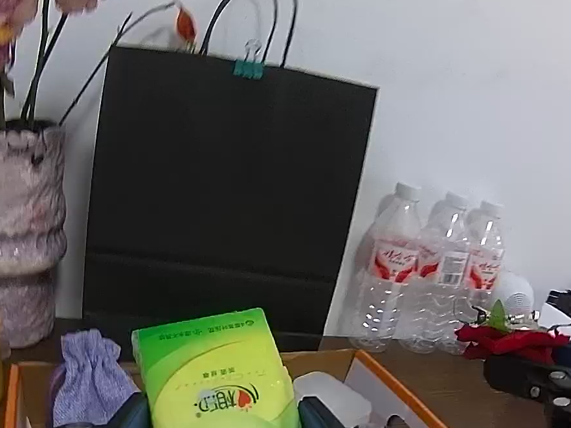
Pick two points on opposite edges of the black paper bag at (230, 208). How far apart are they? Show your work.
Real span ≈ 25.1 cm
Opposite edges: (91, 189), (350, 226)
Span in the image = √((350 - 91)² + (226 - 189)²) = 262 px
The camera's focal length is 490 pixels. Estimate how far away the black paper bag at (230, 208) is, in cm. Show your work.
Depth = focal length × real span / span in the image = 490 × 25.1 / 262 = 46.9 cm
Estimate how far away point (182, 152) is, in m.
0.431
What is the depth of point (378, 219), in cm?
59.1
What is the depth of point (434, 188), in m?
0.602
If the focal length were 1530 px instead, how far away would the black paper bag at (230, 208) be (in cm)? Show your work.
Depth = focal length × real span / span in the image = 1530 × 25.1 / 262 = 146.6 cm
